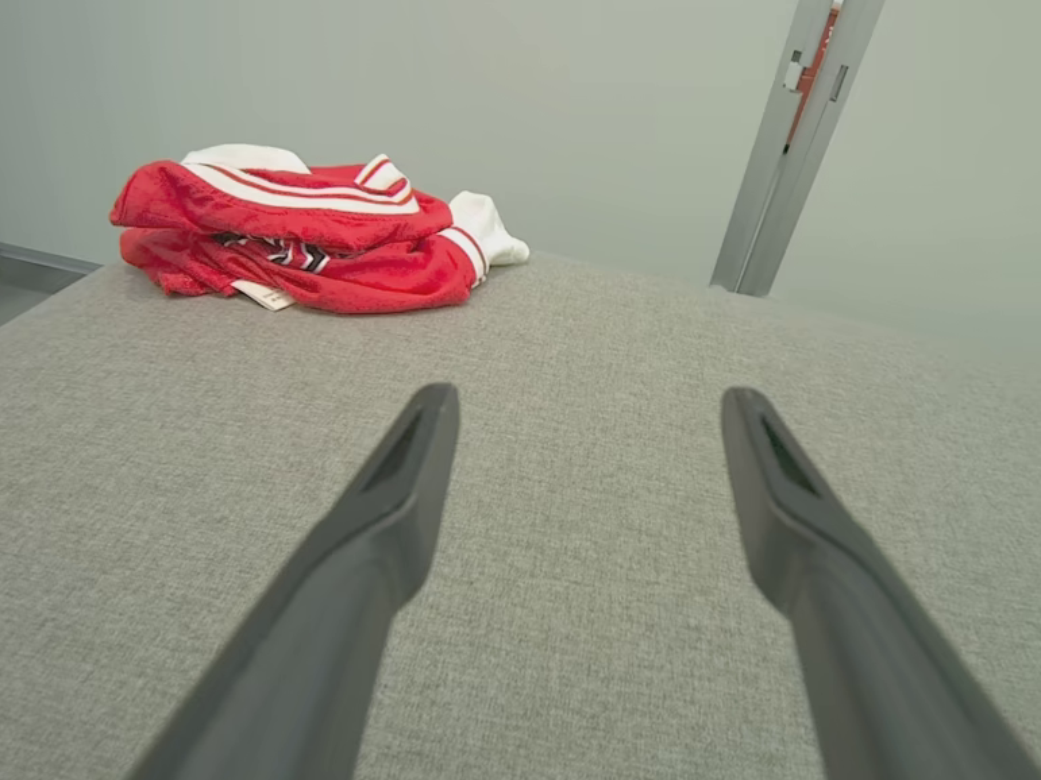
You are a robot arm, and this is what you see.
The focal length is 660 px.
Query: If the image were rotated 180 degrees, which side would the garment at (230, 215) be on, left or right?
Result: right
Query: If the small white label at (261, 293) were shoved to the right across the picture, would it head toward the middle or the edge?
Result: the middle
Query: Would the test x < width / 2 evaluate to true for the garment at (230, 215)?
Result: yes
